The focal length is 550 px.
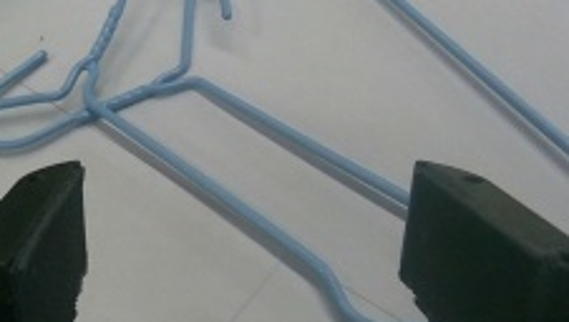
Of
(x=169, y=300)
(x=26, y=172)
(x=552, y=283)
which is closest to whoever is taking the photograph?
(x=552, y=283)

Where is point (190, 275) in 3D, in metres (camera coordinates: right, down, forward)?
(-0.032, 0.039, 0.183)

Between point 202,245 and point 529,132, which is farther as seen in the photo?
point 529,132

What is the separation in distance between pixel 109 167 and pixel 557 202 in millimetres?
161

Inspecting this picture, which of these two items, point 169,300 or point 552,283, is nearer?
point 552,283

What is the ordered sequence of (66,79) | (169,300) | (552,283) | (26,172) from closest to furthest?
(552,283) < (169,300) < (26,172) < (66,79)

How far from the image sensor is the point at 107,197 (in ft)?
0.670

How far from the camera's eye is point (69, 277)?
0.084 meters

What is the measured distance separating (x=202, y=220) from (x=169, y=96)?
6.7cm

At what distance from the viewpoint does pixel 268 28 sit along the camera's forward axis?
10.31 inches

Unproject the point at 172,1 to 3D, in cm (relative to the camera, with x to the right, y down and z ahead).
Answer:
(-5.9, -8.3, 28.0)

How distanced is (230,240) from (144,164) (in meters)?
0.051

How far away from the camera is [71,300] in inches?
3.35

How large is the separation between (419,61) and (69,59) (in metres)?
0.161

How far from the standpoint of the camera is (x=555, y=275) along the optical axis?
0.073m

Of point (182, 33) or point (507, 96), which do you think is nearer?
point (507, 96)

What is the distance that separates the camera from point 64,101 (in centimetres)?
23.8

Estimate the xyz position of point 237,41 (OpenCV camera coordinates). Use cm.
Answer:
(-2.3, -5.6, 25.7)

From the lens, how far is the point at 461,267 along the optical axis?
89 mm

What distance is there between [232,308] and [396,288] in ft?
0.170

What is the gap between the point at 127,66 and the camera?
9.87 inches

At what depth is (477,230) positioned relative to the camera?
85mm
